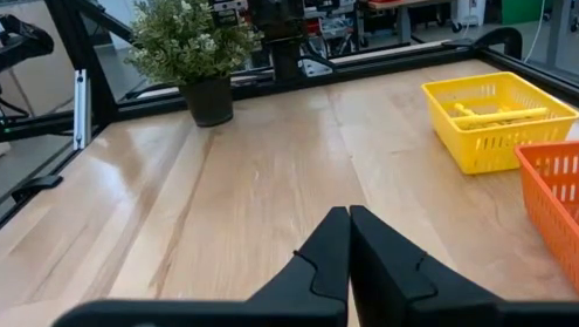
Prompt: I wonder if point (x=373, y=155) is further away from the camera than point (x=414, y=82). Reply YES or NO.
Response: NO

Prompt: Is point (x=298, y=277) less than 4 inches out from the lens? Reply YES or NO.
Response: YES

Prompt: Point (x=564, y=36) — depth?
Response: Point (x=564, y=36) sits about 105.7 inches away.

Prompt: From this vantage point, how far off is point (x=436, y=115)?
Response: 16.7 inches from the camera.

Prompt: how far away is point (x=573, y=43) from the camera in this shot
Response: Somewhere near 129.2 inches.

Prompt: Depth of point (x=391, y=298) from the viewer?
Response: Somewhere near 2.5 inches.

